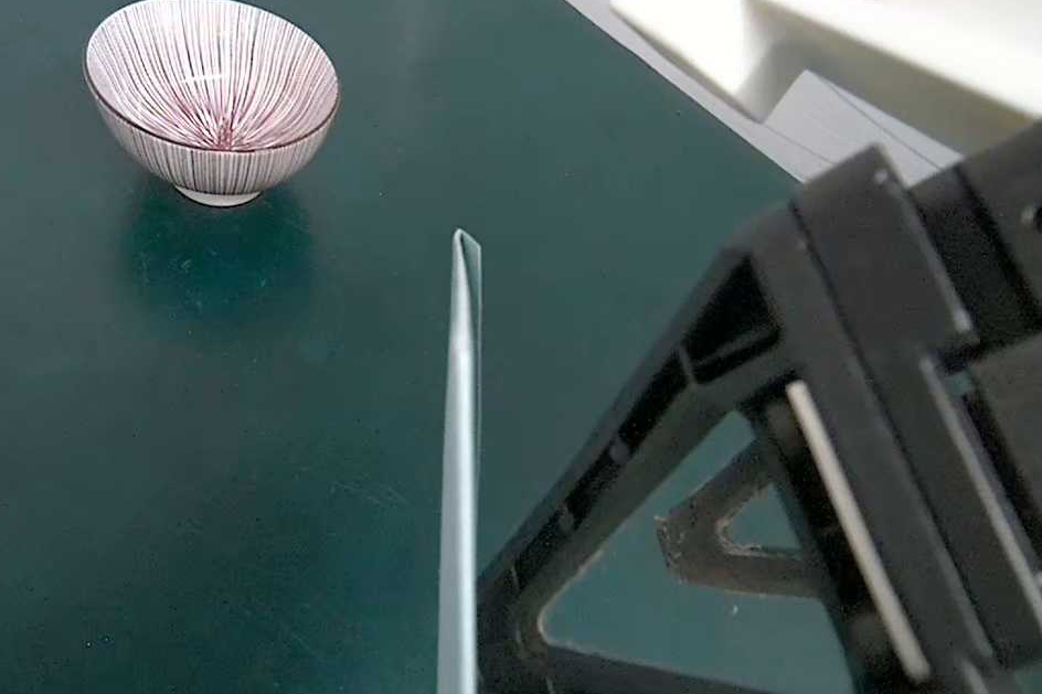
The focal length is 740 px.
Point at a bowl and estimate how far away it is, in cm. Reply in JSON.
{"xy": [210, 82], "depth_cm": 38.2}
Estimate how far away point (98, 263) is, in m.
0.333
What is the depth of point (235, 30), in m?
0.380
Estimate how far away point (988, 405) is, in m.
0.076
